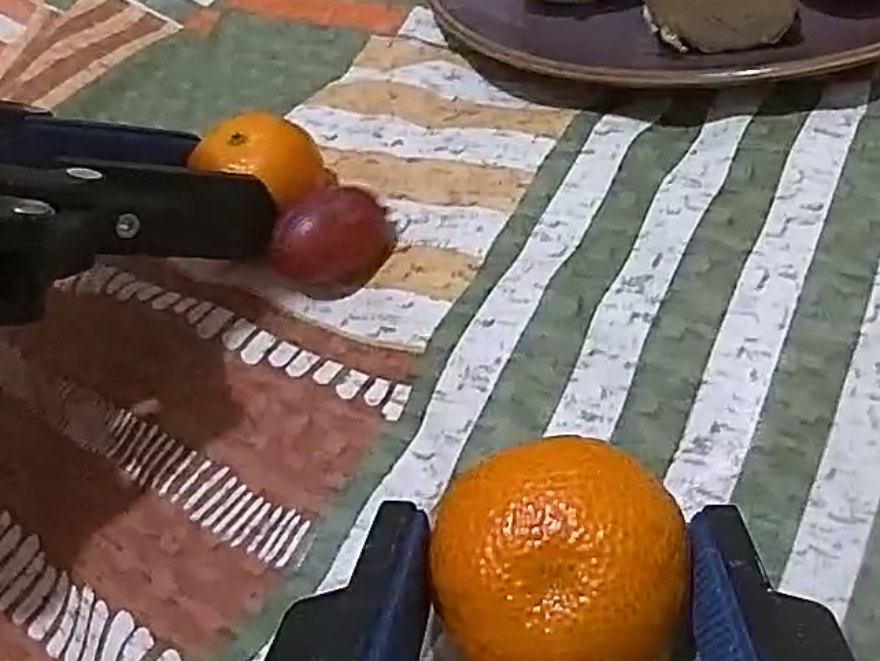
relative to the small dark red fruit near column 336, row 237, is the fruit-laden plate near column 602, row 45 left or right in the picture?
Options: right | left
right
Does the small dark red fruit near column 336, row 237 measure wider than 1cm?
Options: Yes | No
Yes
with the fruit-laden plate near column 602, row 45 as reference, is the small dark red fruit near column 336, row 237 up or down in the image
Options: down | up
down
